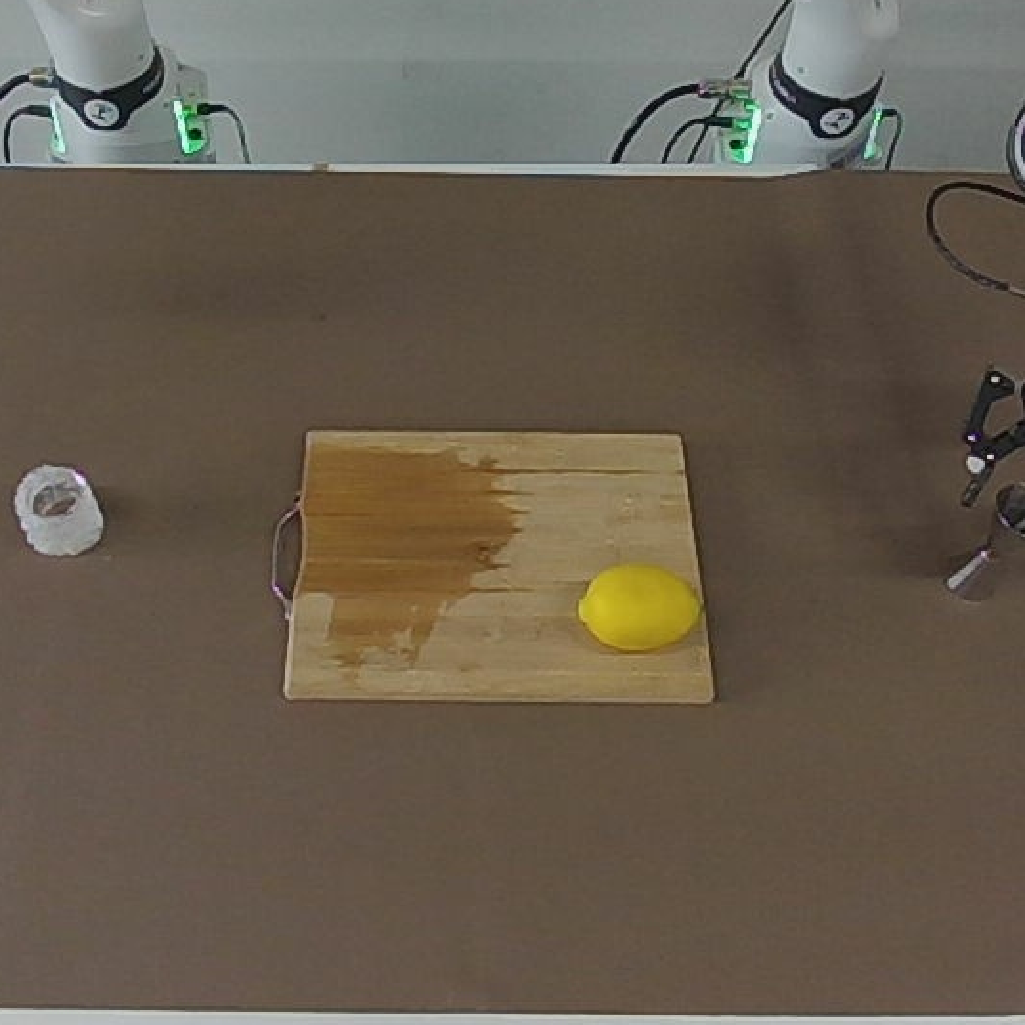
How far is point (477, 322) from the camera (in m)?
1.131
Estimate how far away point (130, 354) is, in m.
1.100
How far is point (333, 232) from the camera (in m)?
1.199
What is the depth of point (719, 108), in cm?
145.0
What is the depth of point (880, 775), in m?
0.875
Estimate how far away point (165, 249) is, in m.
1.178
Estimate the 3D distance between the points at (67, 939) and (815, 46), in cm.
108.9
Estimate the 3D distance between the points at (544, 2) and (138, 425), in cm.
109.1
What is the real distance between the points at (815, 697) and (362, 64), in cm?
134.4
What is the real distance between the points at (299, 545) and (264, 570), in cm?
3.5
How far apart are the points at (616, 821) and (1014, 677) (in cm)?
34.0
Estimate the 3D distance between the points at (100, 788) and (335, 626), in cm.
20.7
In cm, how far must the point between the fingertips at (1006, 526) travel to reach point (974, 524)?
10.4
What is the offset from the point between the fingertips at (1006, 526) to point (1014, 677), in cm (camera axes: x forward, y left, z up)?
2.4, -1.8, -12.1
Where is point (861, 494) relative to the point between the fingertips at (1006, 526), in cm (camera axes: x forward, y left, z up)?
12.3, 6.7, 1.3
